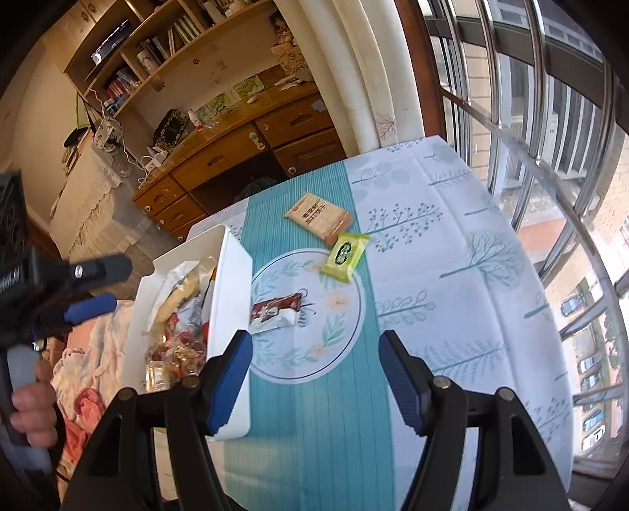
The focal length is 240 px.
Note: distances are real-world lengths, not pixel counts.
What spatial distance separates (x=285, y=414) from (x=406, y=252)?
26.1 cm

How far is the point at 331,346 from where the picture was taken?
0.281 meters

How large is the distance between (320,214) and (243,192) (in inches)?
45.55

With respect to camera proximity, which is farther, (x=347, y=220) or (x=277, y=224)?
(x=277, y=224)

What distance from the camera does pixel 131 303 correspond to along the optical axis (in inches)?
33.05

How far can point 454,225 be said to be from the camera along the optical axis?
0.293 meters

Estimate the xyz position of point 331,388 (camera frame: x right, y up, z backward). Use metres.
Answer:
(0.018, -0.137, -0.254)

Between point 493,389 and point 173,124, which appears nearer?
point 493,389

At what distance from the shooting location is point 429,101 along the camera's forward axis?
45.1 cm

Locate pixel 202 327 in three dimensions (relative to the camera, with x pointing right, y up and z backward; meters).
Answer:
(-0.168, -0.085, -0.323)

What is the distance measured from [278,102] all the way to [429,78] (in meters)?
0.543

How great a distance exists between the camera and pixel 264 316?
1.071ft

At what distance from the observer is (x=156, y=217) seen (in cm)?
113.0

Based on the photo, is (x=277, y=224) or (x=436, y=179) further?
(x=277, y=224)

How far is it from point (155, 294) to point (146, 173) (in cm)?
116.3

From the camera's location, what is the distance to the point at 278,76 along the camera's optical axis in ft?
3.209

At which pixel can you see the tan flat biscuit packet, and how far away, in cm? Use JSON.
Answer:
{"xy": [319, 215], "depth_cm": 38.2}

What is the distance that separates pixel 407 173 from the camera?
1.230ft
